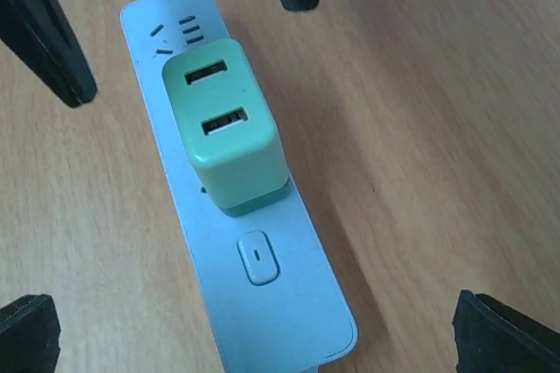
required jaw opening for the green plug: 0.025 metres
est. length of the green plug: 0.057 metres
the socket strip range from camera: 0.139 metres
